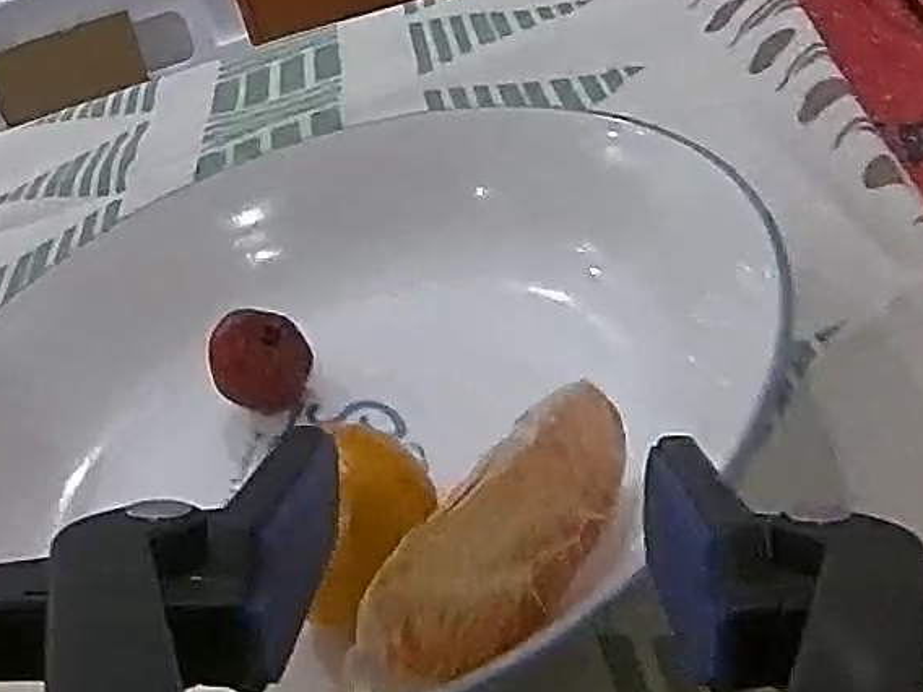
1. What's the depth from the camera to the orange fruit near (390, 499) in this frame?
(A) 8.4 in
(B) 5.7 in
(A) 8.4 in
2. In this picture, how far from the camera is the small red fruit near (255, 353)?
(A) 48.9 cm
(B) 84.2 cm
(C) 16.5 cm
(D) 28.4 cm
(D) 28.4 cm
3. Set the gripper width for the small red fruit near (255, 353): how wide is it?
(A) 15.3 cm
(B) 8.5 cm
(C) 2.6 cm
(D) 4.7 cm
(C) 2.6 cm
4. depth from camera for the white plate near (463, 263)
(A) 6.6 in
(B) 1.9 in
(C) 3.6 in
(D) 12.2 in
(D) 12.2 in
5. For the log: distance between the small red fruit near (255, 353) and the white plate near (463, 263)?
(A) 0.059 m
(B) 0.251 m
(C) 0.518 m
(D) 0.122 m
(A) 0.059 m
